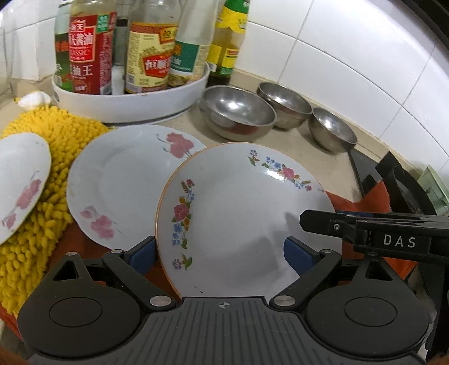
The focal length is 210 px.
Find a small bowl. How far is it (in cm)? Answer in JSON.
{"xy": [237, 114], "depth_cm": 33.0}
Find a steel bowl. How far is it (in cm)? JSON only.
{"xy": [329, 131], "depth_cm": 33.7}
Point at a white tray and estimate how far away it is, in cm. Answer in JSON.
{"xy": [128, 108], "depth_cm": 24.6}
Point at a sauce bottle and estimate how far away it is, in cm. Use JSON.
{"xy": [153, 20], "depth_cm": 17.3}
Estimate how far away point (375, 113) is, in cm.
42.2
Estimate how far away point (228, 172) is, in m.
0.19
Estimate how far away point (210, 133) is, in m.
0.32
